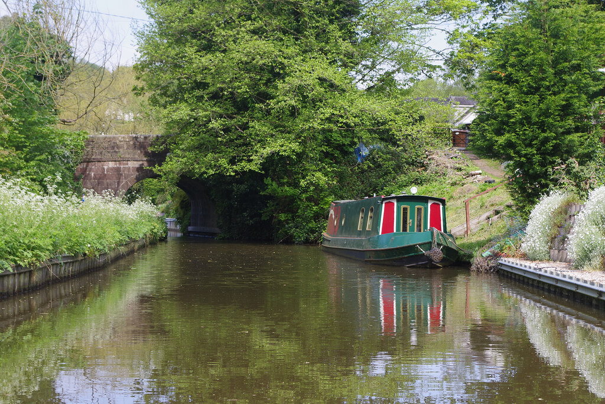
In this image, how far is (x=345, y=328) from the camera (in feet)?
26.6

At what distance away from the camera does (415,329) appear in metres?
8.12

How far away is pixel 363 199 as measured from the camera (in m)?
20.0

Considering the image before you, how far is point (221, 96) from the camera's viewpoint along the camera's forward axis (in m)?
28.1

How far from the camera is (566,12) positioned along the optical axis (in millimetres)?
15469

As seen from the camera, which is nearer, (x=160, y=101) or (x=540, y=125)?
(x=540, y=125)

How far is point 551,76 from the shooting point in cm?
1516

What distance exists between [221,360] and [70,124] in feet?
84.8

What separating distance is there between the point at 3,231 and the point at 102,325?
119 inches

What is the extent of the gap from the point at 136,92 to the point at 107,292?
22950 mm

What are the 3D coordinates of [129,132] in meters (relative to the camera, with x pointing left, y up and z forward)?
(10.87, 4.33, 42.06)

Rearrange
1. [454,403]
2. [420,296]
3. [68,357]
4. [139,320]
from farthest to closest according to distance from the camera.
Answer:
[420,296], [139,320], [68,357], [454,403]

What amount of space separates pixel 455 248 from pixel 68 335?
11.1 m

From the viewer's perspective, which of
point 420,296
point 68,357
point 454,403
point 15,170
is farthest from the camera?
point 15,170

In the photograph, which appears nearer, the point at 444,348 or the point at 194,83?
the point at 444,348

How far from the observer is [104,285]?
12.0 meters

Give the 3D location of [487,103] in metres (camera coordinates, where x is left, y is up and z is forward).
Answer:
(-4.43, 2.37, 16.11)

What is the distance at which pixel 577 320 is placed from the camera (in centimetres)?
866

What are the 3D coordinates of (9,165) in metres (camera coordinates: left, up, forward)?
(9.07, 1.11, 20.73)

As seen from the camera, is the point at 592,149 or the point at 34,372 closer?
the point at 34,372

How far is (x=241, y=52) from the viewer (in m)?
25.0

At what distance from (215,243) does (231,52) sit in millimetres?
8015

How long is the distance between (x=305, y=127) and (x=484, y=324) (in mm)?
16782
